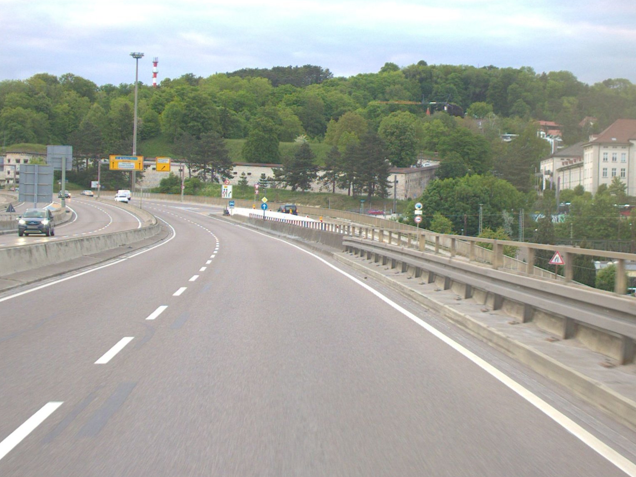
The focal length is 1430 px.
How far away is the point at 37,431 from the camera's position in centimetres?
1005

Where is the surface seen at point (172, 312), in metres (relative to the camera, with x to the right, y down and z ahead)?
(-2.25, 1.14, 21.98)

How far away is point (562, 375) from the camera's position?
511 inches

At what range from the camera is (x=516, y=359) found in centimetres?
1531

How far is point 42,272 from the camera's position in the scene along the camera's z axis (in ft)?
109

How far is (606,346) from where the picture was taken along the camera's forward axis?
14138mm

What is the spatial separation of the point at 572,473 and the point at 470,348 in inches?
307

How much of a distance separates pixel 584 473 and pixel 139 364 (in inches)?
270

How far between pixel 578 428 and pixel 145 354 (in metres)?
6.40

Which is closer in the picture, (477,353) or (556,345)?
(556,345)

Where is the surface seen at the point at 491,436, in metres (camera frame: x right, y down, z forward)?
(1.22, 1.38, 10.02)

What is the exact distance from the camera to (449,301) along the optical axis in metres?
22.3

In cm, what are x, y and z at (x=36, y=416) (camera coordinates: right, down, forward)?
(-214, 134, 1083)

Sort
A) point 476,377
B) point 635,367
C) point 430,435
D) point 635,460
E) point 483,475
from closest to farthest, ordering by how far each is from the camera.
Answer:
1. point 483,475
2. point 635,460
3. point 430,435
4. point 635,367
5. point 476,377

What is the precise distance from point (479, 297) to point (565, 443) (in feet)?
42.3

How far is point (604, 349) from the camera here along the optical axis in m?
14.2

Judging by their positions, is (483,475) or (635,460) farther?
(635,460)

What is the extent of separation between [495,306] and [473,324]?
2368 millimetres

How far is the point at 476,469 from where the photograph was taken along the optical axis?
8650mm

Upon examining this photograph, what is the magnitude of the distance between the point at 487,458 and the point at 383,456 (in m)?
0.66

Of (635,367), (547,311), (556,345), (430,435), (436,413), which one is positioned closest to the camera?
(430,435)

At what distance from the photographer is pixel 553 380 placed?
1337 cm

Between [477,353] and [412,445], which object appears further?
[477,353]
